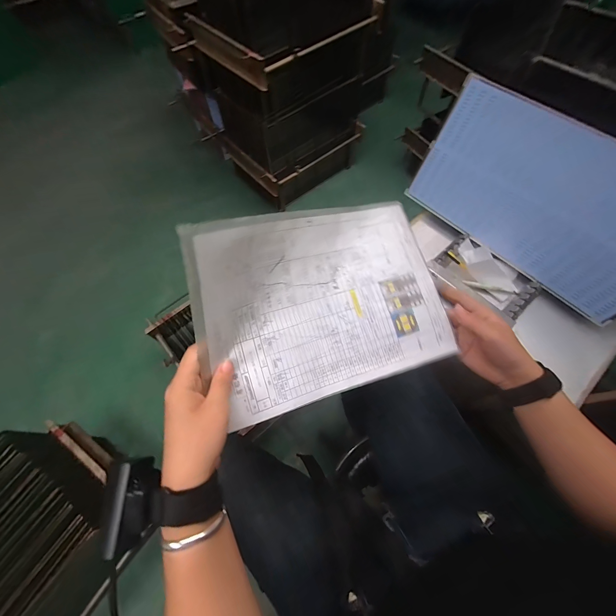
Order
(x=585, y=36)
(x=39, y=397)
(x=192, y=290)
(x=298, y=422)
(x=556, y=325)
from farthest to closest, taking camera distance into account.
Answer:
(x=39, y=397) > (x=298, y=422) > (x=556, y=325) > (x=585, y=36) > (x=192, y=290)

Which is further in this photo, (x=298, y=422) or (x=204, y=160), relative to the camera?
(x=204, y=160)

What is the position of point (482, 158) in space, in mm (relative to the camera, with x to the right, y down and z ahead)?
(354, -302, 572)

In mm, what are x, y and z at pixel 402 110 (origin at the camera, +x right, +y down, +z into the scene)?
(499, -1039, 1486)

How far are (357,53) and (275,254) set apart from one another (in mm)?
1110

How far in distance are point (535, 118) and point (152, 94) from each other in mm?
2494

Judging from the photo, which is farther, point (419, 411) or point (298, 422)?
point (298, 422)

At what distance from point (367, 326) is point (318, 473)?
0.351m

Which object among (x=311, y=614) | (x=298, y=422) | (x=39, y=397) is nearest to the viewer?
(x=311, y=614)

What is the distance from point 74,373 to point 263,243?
1422mm

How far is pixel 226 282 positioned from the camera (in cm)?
27.1

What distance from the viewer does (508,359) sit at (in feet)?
1.101

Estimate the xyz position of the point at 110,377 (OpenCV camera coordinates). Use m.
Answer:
(-0.939, 0.330, 1.339)

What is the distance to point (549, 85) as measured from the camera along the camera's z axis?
46.7 cm

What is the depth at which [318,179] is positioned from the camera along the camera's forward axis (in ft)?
4.523

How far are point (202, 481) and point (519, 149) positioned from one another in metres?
0.716

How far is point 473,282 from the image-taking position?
59.8 cm

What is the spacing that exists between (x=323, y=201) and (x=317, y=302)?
1134 millimetres

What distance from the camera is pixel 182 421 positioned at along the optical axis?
24.8cm

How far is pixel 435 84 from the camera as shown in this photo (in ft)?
3.511

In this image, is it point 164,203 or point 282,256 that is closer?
point 282,256

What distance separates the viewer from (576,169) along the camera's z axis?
46.6cm

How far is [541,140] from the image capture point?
0.492m
